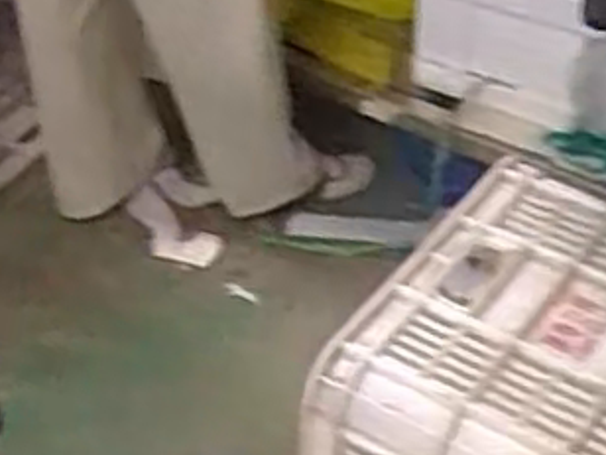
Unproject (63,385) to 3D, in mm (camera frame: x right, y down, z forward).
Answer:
(-384, 253, 1990)

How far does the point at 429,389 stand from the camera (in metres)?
1.091

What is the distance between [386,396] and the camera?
108.8 cm

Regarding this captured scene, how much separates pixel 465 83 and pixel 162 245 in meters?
0.621

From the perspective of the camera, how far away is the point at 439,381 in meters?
1.101

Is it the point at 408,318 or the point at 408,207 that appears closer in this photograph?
the point at 408,318

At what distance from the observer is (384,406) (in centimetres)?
108.5

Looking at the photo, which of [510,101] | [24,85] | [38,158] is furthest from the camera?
[24,85]

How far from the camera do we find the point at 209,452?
1.881 metres

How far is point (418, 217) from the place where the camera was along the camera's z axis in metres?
2.267

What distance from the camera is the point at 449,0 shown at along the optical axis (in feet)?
7.031

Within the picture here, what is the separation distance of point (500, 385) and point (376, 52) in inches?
50.04

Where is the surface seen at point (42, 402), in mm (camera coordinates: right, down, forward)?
(-409, 275, 1939)

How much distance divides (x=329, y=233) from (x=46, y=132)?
0.607 meters

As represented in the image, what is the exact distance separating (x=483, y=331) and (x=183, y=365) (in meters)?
0.974

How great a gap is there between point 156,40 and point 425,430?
4.692 feet

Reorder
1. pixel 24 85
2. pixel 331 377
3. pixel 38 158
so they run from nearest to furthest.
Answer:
pixel 331 377 < pixel 38 158 < pixel 24 85

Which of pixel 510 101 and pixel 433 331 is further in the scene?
pixel 510 101

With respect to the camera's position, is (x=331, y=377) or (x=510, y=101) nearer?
(x=331, y=377)

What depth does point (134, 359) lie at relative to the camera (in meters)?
2.066

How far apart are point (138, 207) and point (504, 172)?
114.2 cm

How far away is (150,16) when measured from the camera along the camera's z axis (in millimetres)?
2276

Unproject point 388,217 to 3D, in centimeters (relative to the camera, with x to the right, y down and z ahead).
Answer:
(15.5, -1.8, 227.7)
